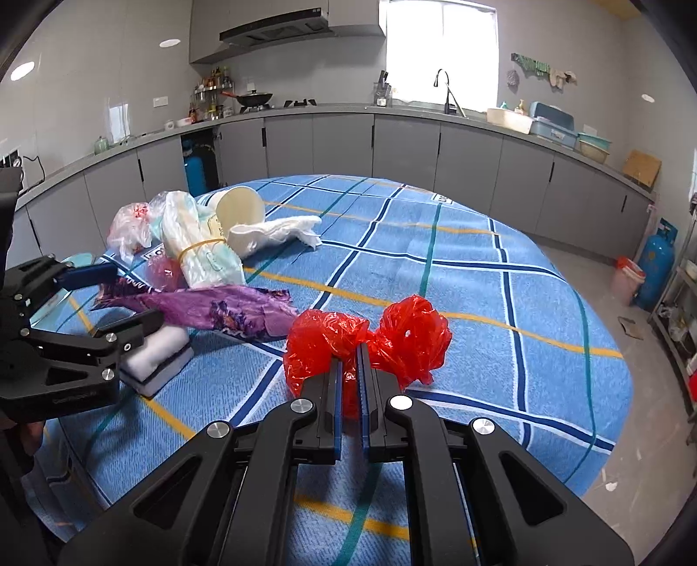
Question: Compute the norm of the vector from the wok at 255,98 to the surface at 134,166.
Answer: ~116.0 centimeters.

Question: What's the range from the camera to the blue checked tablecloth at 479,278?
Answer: ~23.2 centimeters.

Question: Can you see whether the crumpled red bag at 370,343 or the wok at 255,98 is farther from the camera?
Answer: The wok.

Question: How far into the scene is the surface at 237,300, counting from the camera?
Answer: ~17.3 centimeters.

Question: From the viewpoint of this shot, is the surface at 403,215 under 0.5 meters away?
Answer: Yes.

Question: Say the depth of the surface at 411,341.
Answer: ~11.1 centimeters.

